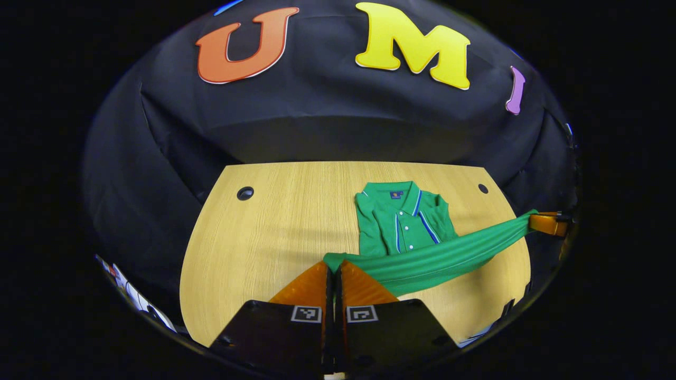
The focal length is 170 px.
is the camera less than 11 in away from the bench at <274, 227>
no
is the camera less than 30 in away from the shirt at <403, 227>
yes
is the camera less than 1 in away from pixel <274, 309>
no
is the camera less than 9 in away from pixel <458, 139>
no
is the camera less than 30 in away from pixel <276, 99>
yes
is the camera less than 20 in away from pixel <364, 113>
yes
